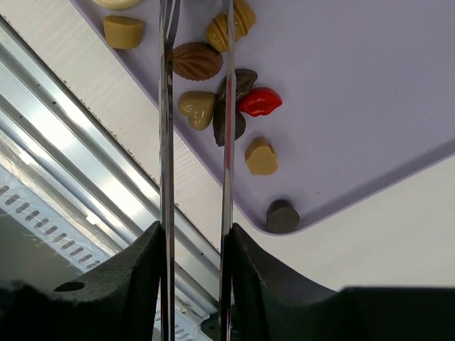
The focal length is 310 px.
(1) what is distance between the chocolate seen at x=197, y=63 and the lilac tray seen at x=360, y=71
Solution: 4.6 inches
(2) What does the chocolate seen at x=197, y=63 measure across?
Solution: 1.2 inches
